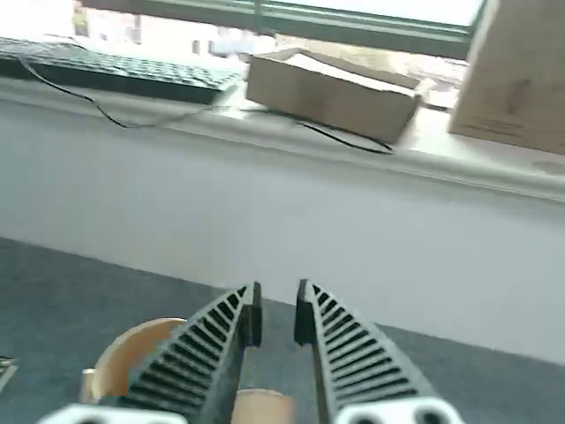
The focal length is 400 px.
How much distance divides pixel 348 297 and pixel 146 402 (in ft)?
1.623

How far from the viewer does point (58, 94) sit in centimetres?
50.9

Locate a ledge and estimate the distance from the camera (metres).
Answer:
(494,169), 0.419 metres

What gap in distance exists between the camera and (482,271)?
1.618 feet

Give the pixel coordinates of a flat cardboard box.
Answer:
[331, 88]

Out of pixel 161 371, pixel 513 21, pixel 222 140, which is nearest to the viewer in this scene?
pixel 161 371

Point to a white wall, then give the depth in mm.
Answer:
[266, 213], 523 mm

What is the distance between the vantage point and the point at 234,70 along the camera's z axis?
0.542m

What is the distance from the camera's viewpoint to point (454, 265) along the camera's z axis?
1.632ft

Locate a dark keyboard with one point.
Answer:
[116, 66]

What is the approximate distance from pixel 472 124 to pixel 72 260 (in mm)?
590

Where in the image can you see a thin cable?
(351, 145)

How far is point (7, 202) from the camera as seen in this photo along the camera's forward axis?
24.61 inches

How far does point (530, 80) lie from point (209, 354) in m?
0.456

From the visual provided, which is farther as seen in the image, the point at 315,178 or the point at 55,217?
the point at 55,217

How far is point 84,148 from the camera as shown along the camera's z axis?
547 millimetres

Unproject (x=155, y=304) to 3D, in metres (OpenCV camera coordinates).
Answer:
(-0.187, 0.126, 0.549)

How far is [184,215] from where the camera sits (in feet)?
1.825

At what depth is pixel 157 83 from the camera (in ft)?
1.543

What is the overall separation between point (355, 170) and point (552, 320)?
1.041 feet

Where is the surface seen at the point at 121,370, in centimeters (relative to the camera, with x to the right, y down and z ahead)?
(-11.7, 10.9, 27.5)

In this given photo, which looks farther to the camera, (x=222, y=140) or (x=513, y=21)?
(x=222, y=140)
